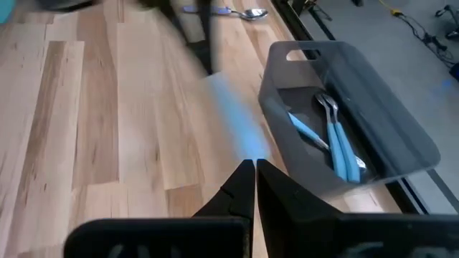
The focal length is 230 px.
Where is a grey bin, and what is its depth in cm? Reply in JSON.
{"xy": [392, 143], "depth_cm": 29.3}
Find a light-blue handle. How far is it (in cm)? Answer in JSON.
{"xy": [353, 170], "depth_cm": 28.5}
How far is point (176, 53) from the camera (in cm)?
36.8
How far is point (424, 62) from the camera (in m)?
2.224
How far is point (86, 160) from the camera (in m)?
0.249
